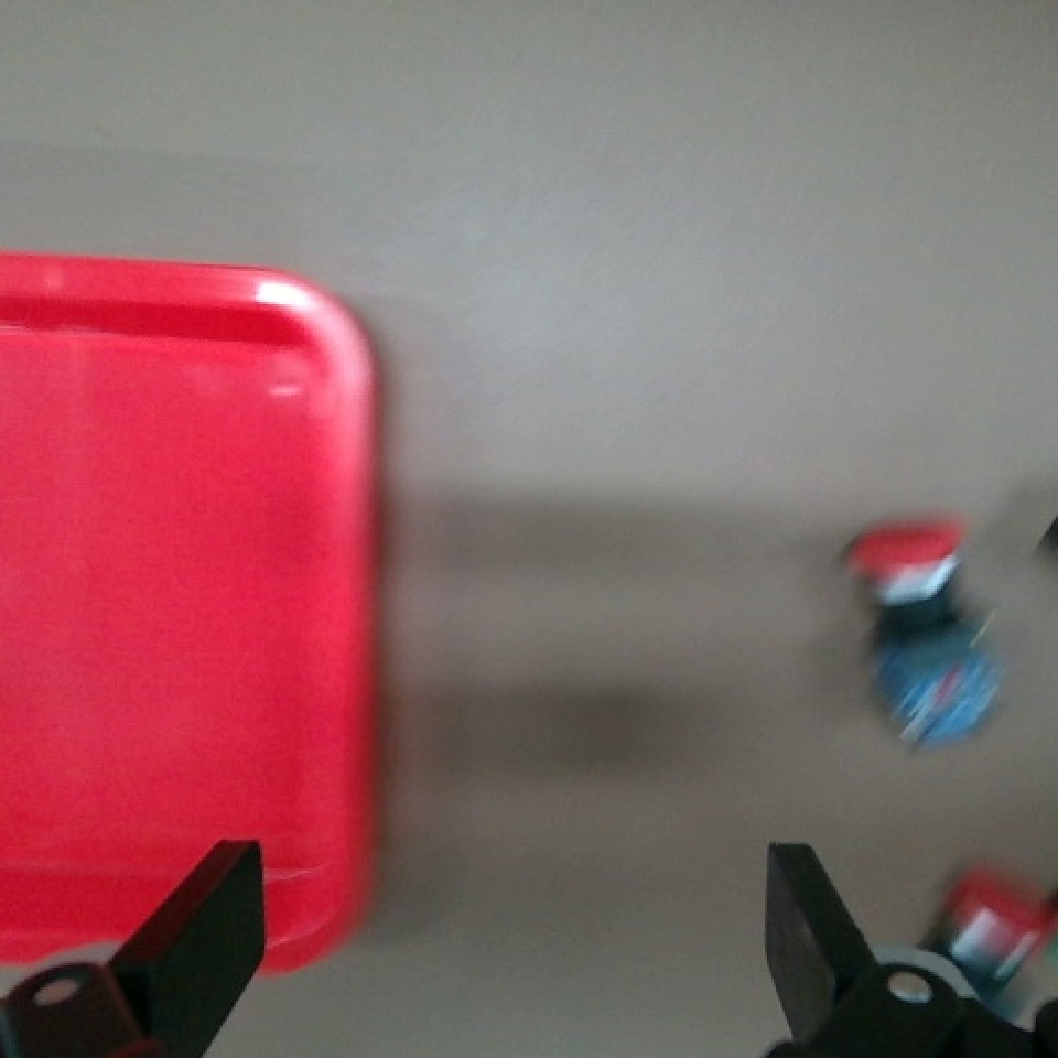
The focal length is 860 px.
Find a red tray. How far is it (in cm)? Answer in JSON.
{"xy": [115, 452], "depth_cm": 32.2}
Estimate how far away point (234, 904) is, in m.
0.137
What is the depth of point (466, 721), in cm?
34.1
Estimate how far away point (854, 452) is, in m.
0.326
